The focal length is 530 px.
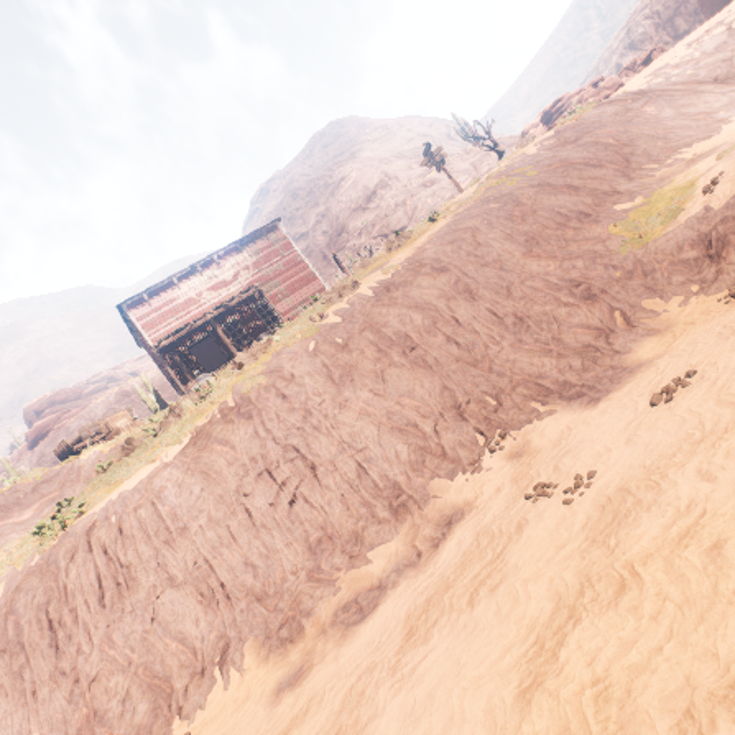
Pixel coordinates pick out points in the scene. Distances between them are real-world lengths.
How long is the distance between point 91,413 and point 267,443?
54.2 m

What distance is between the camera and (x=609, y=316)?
39.2 ft

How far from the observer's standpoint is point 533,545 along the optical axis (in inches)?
264

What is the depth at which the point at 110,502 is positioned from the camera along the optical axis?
1336cm

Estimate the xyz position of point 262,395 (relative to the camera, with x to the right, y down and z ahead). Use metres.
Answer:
(-2.66, 0.65, 13.82)

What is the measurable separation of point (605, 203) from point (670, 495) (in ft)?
39.1

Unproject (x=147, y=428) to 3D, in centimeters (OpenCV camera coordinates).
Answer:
(-867, 230, 2179)

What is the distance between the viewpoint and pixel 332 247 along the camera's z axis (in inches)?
2330

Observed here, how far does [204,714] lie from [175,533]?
363 cm

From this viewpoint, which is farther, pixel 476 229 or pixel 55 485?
pixel 55 485

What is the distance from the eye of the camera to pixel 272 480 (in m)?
12.3

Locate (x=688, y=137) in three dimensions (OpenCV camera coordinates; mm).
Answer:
(10187, -7331, 15538)

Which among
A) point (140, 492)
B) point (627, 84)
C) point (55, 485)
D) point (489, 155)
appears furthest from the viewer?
point (489, 155)

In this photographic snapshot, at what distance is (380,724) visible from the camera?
574 cm

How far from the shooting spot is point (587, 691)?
13.3ft

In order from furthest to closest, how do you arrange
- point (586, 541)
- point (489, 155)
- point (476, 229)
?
point (489, 155), point (476, 229), point (586, 541)

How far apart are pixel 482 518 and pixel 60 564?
10.0 metres

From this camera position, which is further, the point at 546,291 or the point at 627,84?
the point at 627,84

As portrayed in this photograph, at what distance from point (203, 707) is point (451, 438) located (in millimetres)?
6653

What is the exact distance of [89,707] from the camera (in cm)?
1089

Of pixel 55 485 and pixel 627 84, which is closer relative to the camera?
pixel 55 485

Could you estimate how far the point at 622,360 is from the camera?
1056 centimetres

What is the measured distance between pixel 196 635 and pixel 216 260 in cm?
2342
